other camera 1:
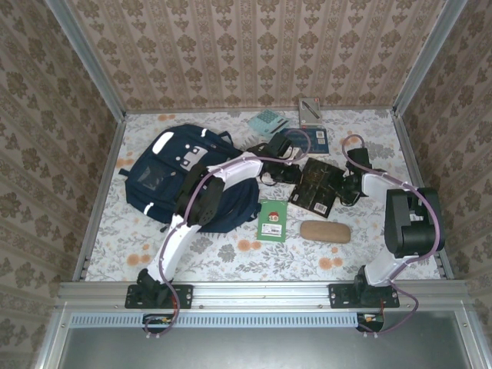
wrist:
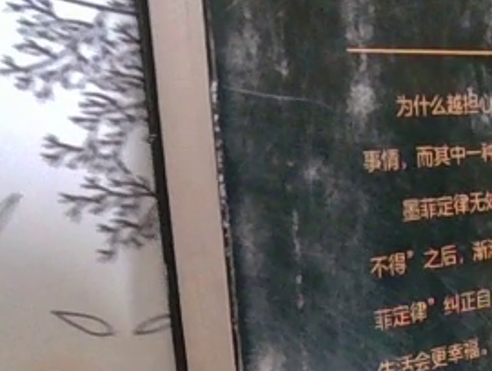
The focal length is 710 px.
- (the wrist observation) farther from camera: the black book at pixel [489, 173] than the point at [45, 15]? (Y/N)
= Y
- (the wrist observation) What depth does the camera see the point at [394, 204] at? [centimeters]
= 10.2
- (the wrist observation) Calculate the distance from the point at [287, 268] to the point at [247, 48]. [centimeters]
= 2.9
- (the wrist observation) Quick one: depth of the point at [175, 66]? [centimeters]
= 9.4
